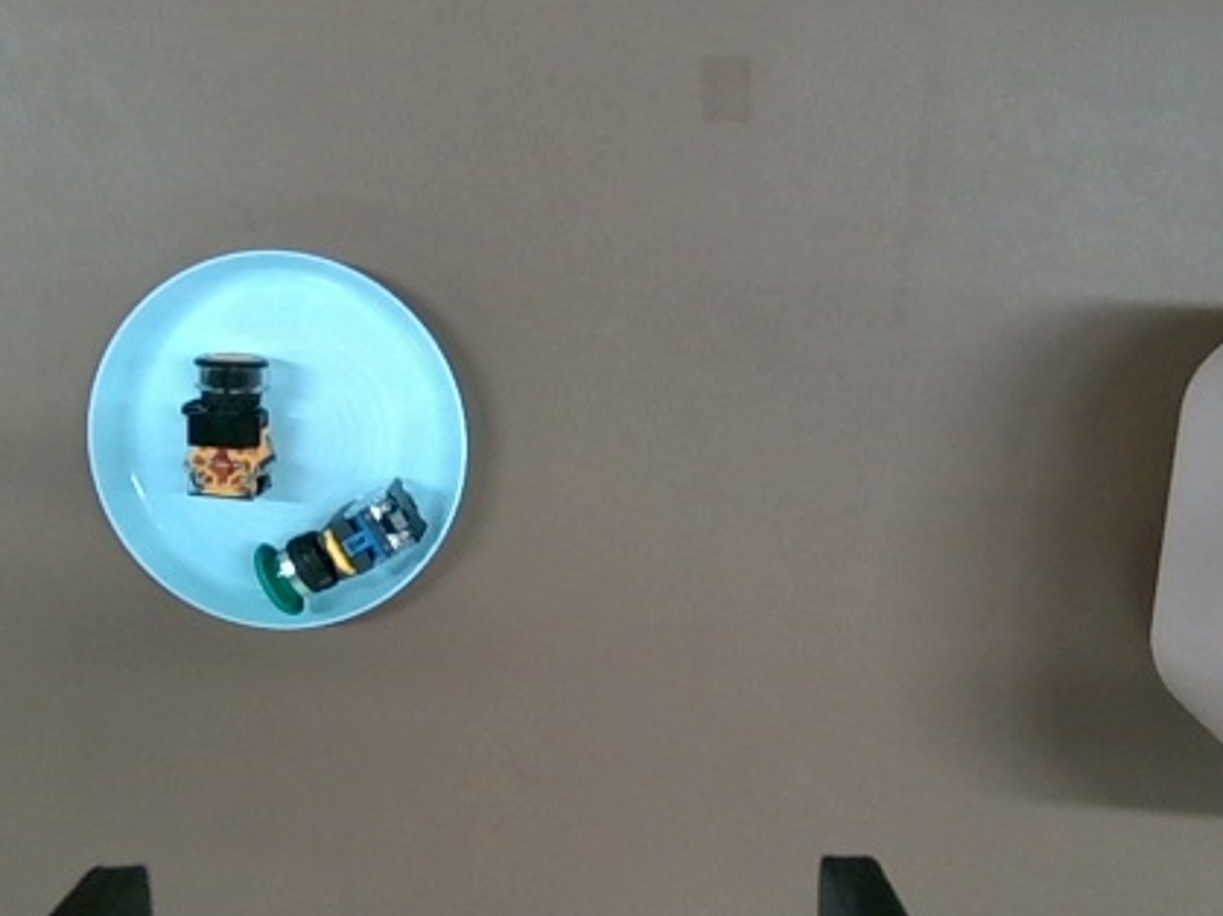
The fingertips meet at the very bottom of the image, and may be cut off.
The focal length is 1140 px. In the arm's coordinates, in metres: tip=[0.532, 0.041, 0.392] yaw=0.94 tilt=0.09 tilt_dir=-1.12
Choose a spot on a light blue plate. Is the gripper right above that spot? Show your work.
Light blue plate: at (363, 401)
Where the gripper would land: (576, 453)
Error right in the picture ≈ -0.103 m
Error up in the picture ≈ 0.028 m
Picture right, in the arm's axes = (cos(yaw), sin(yaw)) = (cos(0.94), sin(0.94)) = (0.590, 0.808)
Picture up, in the arm's axes = (-sin(yaw), cos(yaw)) = (-0.808, 0.590)
Move = error right * picture right + error up * picture up = -0.103 * (0.590, 0.808) + 0.028 * (-0.808, 0.590) = (-0.083, -0.067) m
Goal = tip + move = (0.532, 0.041) + (-0.083, -0.067) = (0.449, -0.026) m
Distance to move = sqrt((-0.083)^2 + (-0.067)^2) = 0.107 m
Lined up (within 0.02 m)? 0.107 >= 0.02, so no
